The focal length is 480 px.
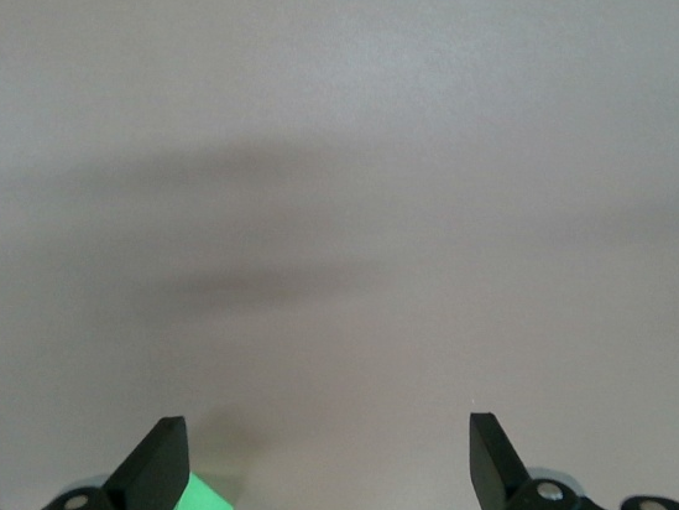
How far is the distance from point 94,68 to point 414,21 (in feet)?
0.813

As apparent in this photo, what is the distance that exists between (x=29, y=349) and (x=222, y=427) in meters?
0.184

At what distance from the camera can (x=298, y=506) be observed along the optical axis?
1.623ft

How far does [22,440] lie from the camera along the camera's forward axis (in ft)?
1.503

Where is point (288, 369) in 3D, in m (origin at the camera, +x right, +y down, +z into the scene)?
(-0.047, 0.106, 0.448)

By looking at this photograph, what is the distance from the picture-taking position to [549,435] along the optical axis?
1.579 feet

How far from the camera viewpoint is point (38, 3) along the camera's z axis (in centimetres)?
35.3

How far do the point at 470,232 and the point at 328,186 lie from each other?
131 millimetres

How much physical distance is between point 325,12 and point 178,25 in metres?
0.111

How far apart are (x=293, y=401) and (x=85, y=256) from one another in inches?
8.82

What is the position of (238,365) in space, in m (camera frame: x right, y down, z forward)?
(-0.093, 0.102, 0.445)

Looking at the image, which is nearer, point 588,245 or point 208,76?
point 208,76

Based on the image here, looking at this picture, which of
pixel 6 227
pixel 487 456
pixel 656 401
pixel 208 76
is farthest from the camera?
pixel 656 401

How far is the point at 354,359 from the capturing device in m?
0.448

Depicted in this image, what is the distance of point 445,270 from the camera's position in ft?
1.396

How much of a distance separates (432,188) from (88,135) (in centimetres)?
28.0

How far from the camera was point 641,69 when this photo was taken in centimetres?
38.0

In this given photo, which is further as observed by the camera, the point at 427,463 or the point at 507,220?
the point at 427,463

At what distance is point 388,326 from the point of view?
1.441 ft

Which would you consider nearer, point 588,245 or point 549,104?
point 549,104

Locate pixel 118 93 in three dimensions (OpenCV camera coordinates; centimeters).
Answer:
(-17.1, -12.5, 37.3)

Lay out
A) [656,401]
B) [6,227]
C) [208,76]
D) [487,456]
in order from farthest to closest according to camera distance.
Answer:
1. [656,401]
2. [6,227]
3. [208,76]
4. [487,456]

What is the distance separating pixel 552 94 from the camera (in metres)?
0.384
